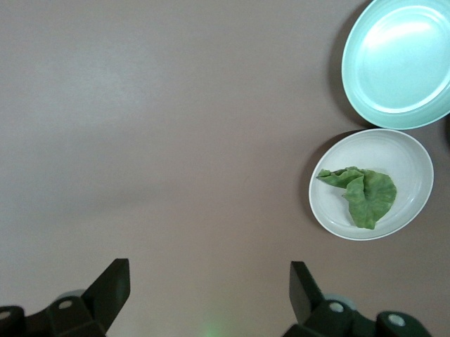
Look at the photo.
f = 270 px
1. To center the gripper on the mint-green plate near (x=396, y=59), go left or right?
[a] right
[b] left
a
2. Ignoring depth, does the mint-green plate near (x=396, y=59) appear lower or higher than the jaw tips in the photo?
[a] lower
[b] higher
b
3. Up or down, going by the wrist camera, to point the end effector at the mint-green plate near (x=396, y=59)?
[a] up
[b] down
a
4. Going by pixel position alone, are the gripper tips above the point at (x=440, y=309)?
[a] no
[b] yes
b
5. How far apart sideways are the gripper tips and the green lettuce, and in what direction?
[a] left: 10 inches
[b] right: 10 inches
b
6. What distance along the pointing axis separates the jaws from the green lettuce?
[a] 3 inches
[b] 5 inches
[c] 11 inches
c
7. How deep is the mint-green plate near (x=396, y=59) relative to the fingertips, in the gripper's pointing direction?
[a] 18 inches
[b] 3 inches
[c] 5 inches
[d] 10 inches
d
